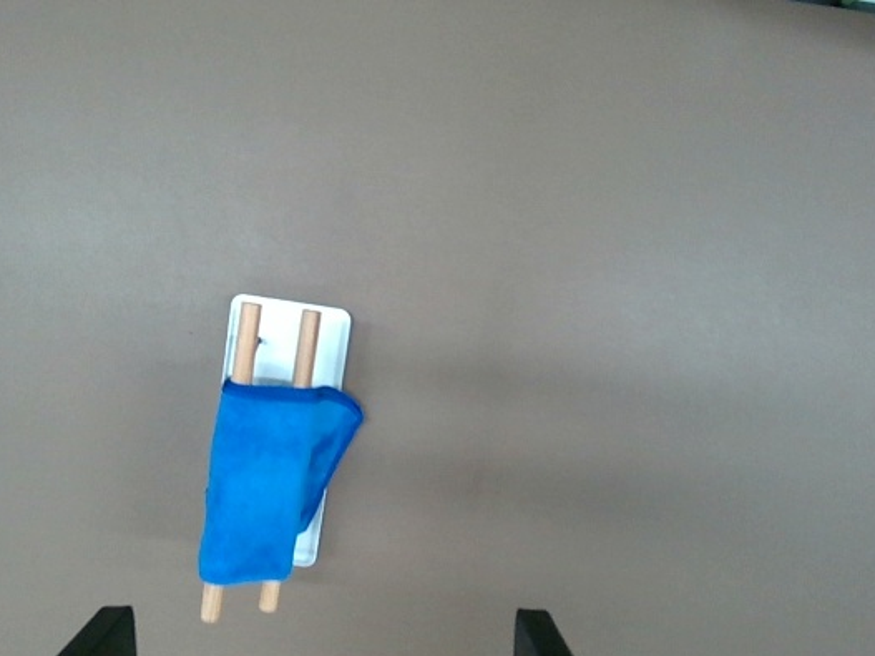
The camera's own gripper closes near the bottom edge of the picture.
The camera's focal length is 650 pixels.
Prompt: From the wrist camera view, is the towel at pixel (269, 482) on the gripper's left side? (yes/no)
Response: Yes.

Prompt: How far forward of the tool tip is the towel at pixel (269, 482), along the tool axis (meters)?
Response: 0.312 m.

